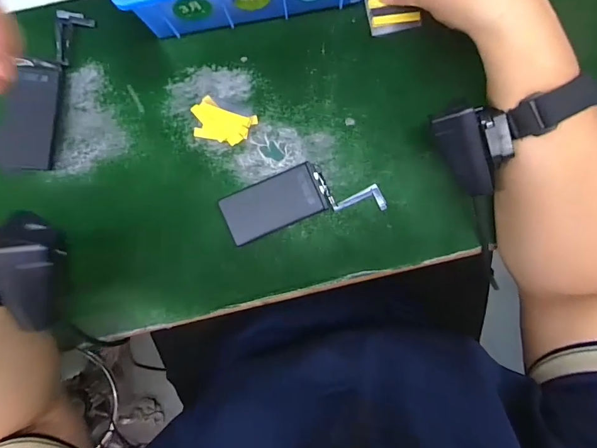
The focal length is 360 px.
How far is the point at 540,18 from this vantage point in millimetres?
222

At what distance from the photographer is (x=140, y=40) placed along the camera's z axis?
31.6 cm

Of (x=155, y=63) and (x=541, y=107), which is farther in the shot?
(x=155, y=63)

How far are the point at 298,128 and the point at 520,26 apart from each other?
172mm

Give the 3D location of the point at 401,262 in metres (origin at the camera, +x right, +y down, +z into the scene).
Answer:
(0.089, 0.033, 0.307)

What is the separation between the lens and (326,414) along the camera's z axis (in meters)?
0.23

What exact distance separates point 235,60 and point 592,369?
1.144 feet

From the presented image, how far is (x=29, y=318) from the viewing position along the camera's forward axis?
217mm

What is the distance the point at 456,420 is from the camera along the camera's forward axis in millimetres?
210

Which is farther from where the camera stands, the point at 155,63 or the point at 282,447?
the point at 155,63

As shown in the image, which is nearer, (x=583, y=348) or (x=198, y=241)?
(x=583, y=348)

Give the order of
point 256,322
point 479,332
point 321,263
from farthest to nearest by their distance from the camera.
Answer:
point 479,332, point 256,322, point 321,263

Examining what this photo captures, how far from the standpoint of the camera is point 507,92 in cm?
23.9

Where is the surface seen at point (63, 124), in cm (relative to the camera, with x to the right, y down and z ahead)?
(-20.4, -8.6, 31.6)

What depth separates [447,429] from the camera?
0.21 meters

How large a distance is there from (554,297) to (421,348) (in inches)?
4.14

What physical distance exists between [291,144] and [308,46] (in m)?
0.09

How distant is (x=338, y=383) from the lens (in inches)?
9.64

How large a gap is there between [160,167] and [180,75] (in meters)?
0.08

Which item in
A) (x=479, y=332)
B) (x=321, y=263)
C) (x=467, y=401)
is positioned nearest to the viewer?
(x=467, y=401)

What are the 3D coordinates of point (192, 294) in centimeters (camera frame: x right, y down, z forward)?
(-9.2, 6.1, 31.4)

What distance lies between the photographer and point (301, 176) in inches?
11.89

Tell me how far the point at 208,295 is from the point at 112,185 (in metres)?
0.13
